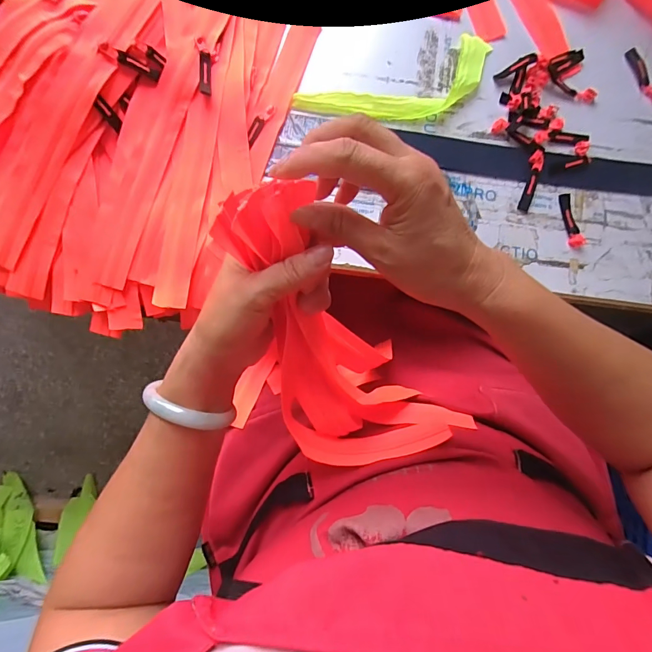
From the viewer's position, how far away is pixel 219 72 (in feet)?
1.30

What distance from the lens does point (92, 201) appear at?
371 millimetres

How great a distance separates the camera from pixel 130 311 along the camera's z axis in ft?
1.31

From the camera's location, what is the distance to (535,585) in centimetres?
18.3

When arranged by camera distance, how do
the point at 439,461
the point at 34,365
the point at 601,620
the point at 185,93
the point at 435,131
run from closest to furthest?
1. the point at 601,620
2. the point at 439,461
3. the point at 185,93
4. the point at 435,131
5. the point at 34,365

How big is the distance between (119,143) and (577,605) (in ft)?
1.59

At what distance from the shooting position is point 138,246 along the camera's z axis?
383 millimetres

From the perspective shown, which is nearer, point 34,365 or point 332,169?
point 332,169

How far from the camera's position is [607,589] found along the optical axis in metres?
0.18

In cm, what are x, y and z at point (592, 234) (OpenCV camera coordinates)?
(29.8, -10.3, 42.2)

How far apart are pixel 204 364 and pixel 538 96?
465mm

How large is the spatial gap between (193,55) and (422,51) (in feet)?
0.83

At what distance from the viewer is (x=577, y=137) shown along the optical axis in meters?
0.43

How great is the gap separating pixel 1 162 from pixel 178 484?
341 millimetres

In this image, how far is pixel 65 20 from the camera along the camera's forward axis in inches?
13.23

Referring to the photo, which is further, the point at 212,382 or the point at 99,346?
the point at 99,346

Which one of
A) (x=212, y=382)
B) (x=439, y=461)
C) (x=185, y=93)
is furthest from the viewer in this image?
(x=185, y=93)

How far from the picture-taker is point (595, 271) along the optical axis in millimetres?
418

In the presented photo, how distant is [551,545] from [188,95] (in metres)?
0.48

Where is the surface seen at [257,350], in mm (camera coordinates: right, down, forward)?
(-51, 18, 281)

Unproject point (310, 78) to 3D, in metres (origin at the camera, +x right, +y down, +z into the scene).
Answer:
(-0.018, -0.276, 0.420)

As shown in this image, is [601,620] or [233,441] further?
[233,441]

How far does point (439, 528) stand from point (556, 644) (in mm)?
68
